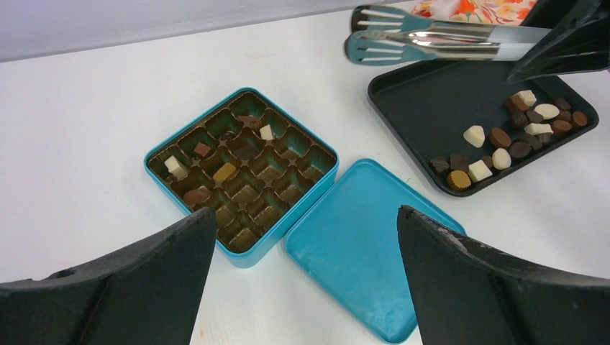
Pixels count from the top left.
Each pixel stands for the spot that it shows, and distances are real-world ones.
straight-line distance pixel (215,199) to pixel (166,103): 20 centimetres
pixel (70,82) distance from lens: 50 centimetres
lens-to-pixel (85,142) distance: 45 centimetres
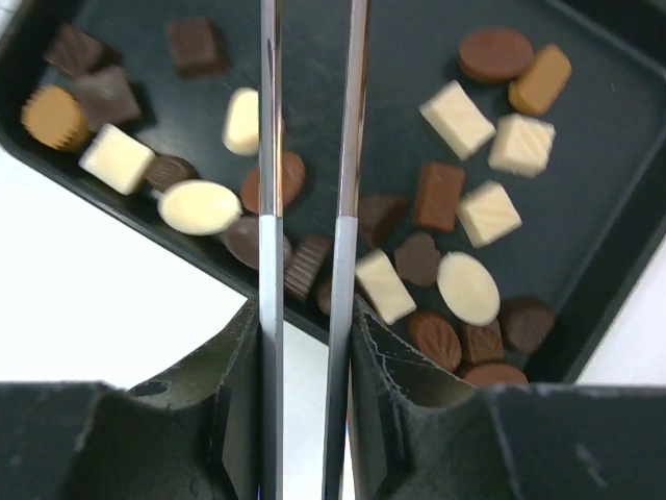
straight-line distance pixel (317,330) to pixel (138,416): 19 centimetres
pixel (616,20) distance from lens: 25 centimetres
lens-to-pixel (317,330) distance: 23 centimetres
